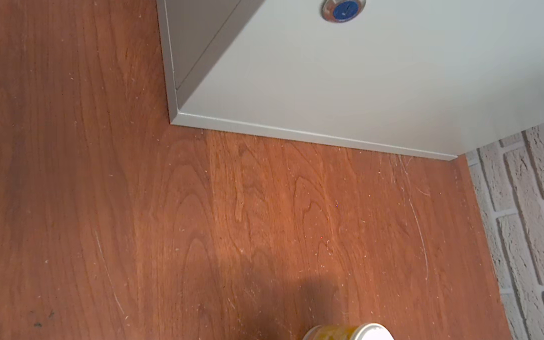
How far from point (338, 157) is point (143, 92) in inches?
9.32

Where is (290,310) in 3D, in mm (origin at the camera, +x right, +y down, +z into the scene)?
(19, 131, 324)

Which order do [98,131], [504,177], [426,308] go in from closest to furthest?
[98,131] < [426,308] < [504,177]

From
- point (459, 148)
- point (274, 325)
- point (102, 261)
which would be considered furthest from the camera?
point (459, 148)

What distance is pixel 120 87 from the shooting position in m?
0.302

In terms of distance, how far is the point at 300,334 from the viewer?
0.322m

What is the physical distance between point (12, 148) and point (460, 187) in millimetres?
658

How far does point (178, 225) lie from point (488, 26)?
0.935 ft

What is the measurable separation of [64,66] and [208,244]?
16.9 centimetres

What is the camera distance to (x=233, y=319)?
11.43 inches

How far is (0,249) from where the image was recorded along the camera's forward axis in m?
0.225

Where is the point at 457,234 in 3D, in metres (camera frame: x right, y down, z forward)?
(0.334, 0.109, 0.563)

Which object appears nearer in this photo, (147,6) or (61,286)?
(61,286)

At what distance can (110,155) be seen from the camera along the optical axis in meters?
0.280

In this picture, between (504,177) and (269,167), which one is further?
(504,177)

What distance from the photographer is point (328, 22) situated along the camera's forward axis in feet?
0.732

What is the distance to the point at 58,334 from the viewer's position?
225mm

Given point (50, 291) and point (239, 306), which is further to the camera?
point (239, 306)

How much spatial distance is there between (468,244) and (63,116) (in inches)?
24.36

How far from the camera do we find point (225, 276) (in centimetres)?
29.9

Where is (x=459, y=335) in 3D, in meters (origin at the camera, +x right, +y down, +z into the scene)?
(0.292, 0.242, 0.477)

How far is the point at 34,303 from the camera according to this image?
22.4 centimetres

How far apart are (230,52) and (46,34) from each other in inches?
5.89
